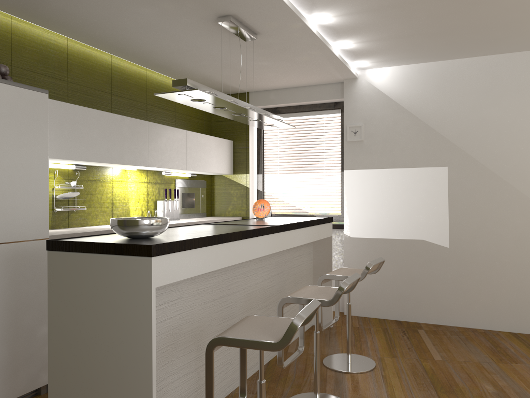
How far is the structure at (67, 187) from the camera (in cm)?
384.6
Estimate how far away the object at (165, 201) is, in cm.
489.2
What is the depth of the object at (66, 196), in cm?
378.7
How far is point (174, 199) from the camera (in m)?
5.038
